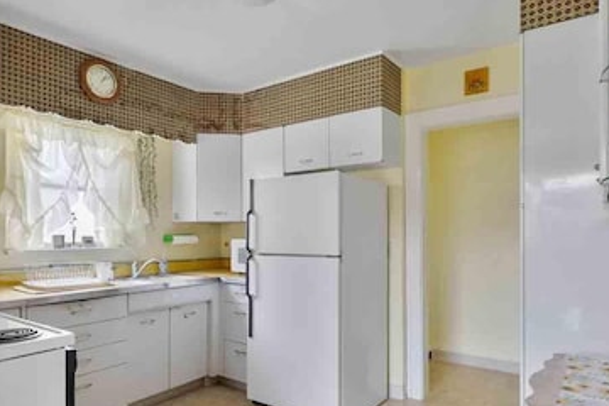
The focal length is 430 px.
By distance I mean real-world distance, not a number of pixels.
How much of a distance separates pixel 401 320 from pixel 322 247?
37.0 inches

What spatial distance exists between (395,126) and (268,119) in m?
1.06

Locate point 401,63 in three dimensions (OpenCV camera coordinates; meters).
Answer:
(0.70, -1.02, 3.22)

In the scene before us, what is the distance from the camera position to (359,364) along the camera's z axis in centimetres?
275

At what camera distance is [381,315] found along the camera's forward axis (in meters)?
3.06

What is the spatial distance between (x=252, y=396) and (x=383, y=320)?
1061 millimetres

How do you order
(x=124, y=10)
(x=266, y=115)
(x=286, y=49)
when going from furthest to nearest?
1. (x=266, y=115)
2. (x=286, y=49)
3. (x=124, y=10)

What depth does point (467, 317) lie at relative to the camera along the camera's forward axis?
4.07 m

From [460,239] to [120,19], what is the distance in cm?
338

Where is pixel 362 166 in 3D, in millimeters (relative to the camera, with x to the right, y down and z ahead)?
(418, -259, 3178)

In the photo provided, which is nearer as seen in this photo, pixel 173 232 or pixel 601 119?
pixel 601 119

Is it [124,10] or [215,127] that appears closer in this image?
[124,10]

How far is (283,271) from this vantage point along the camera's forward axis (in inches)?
111

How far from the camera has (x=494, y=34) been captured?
9.01 ft

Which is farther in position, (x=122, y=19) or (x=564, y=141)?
(x=122, y=19)

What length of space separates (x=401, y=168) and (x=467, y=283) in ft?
5.19

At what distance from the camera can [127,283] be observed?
280 centimetres

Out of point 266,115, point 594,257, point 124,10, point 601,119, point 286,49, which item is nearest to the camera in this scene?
point 601,119

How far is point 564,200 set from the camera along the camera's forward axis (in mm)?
1793

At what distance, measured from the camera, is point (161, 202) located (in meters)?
3.59

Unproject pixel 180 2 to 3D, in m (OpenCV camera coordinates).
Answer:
(-0.68, -1.08, 2.32)

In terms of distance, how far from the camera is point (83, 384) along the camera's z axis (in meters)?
2.39

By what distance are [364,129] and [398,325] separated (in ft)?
4.72
